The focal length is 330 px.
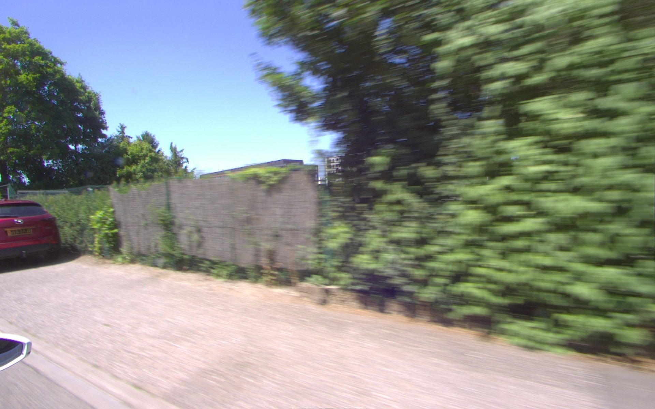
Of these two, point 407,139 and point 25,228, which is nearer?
point 407,139

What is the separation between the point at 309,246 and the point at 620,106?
357 centimetres

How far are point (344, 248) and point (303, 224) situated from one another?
0.78m

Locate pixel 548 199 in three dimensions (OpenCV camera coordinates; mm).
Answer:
(1999, -94, 3030)

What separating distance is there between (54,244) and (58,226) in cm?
48

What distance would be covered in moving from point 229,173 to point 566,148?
4.62m

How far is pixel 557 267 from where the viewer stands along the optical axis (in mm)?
2834

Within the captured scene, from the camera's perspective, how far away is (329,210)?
14.4 ft

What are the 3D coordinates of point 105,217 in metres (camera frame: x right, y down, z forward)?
(-5.33, 0.15, 8.01)

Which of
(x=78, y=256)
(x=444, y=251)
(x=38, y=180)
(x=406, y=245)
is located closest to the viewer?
(x=444, y=251)

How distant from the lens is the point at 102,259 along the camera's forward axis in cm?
838

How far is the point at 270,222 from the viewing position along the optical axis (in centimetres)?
517

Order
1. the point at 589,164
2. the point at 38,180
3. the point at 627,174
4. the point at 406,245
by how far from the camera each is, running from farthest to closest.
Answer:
the point at 38,180
the point at 406,245
the point at 589,164
the point at 627,174

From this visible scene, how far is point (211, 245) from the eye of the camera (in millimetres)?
6020

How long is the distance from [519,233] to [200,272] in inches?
214

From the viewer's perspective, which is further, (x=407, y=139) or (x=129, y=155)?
(x=129, y=155)

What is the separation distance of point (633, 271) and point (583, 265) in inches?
12.7

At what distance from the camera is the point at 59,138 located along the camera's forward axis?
26.2m

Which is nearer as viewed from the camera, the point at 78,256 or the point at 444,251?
the point at 444,251

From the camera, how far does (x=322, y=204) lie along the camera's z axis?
5.31 m

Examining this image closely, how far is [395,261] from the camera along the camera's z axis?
3.76 m

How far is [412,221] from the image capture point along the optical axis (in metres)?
3.67

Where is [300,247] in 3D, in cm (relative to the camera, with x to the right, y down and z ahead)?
(-37, 49, 463)
